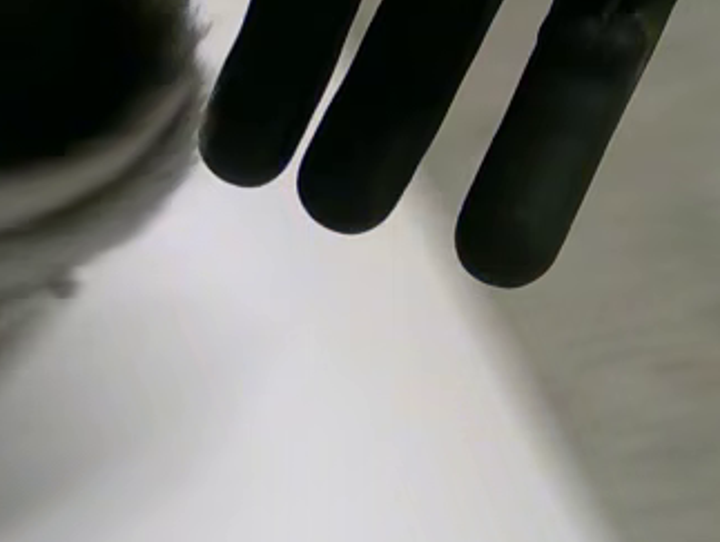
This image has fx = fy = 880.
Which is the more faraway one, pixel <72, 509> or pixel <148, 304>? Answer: pixel <148, 304>
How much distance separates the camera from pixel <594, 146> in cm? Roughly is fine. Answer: 13 cm
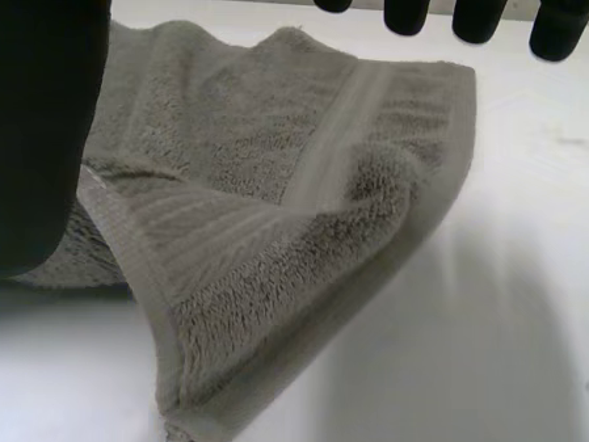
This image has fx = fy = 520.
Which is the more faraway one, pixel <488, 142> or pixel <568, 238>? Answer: pixel <488, 142>
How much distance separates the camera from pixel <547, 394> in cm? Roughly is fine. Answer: 20 cm
